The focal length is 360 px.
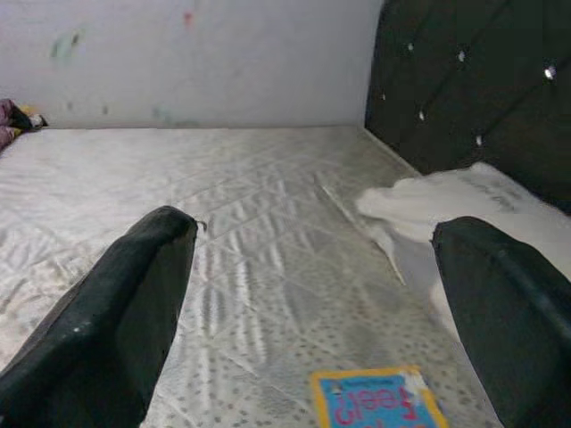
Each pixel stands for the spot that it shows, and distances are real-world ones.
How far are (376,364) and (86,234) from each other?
2.031 ft

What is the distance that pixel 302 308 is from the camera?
60.5cm

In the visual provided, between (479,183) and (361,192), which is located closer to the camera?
(479,183)

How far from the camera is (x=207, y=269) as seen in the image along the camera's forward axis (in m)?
0.674

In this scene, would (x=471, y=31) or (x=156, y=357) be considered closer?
(x=156, y=357)

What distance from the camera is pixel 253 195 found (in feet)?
3.079

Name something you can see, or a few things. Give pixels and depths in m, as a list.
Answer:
- small yellow-edged blue book (379, 398): 0.471 m

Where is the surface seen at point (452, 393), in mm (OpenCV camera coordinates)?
(226, 248, 493)

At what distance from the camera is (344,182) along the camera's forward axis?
1044 mm

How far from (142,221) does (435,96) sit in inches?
42.73

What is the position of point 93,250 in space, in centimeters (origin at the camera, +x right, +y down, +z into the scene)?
(-37.9, 7.6, 71.0)

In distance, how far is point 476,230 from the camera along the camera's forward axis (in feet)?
0.288

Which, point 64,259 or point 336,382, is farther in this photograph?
point 64,259

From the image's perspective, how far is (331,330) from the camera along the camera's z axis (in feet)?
1.863

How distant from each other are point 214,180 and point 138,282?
0.958 metres

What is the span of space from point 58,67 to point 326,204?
1.062 meters

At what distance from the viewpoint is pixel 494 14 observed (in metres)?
0.801

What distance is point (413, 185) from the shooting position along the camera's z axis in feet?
2.479
